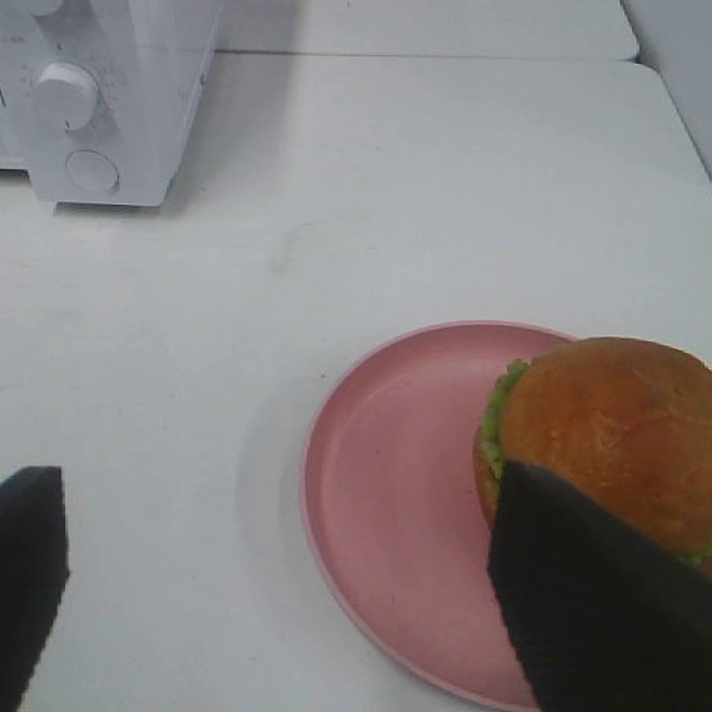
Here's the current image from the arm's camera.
**Camera-to-burger @ (620, 430) range?**
293 millimetres

**How far forward, along the gripper's axis, is the round pink plate @ (398, 475) from the tips of the jaws?**
236 millimetres

**What's the left-right separation from the fingertips to the round pink plate @ (398, 475)?**
right by 68 millimetres

